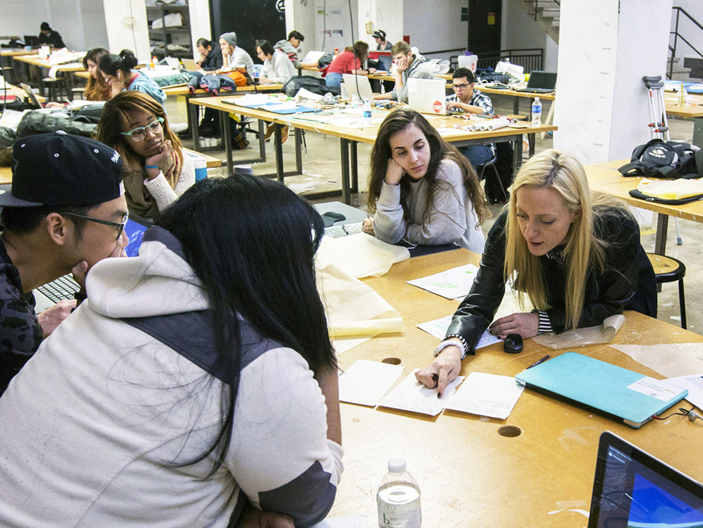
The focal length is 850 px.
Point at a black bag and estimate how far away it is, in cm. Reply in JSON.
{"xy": [662, 160], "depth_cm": 356.7}
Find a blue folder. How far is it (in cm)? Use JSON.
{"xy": [595, 388], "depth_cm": 167.1}
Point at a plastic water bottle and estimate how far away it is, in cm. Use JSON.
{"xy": [399, 525], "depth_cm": 118.6}
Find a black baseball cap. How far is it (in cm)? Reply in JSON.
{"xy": [57, 173], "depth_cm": 155.4}
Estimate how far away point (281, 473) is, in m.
1.143
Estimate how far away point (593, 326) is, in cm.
201.0
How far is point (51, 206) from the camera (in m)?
1.561
